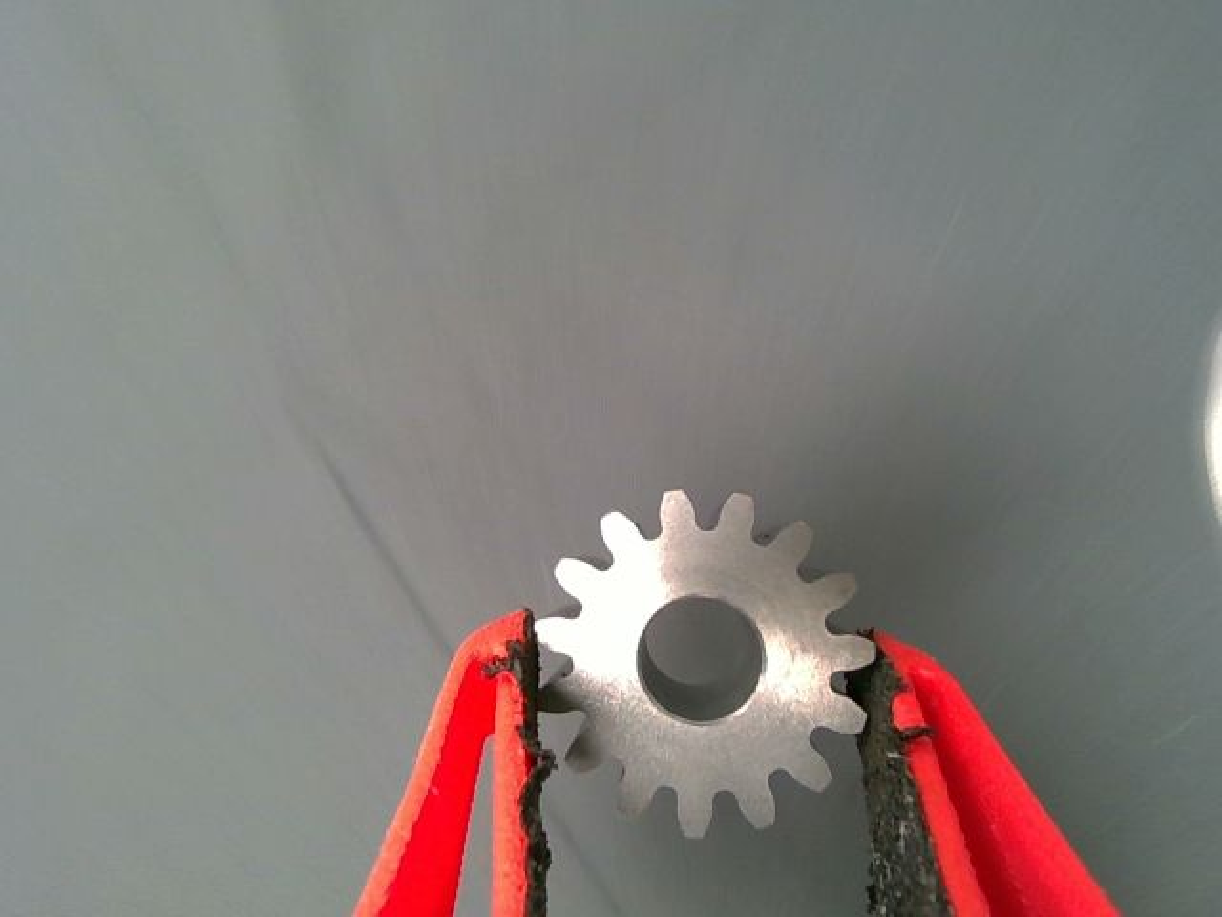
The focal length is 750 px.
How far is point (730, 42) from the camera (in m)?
0.179
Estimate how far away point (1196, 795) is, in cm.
14.7
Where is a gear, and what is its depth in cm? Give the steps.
Pixel: (697, 755)
Edge pixels: (660, 504), (758, 826)
Span in pixels = sqrt((758 - 660)**2 + (826 - 504)**2) = 337 px
True span ~ 3.8 cm
Distance = focal length * true span / span in pixels = 750 * 3.8 / 337 = 8.5 cm
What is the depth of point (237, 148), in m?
0.204
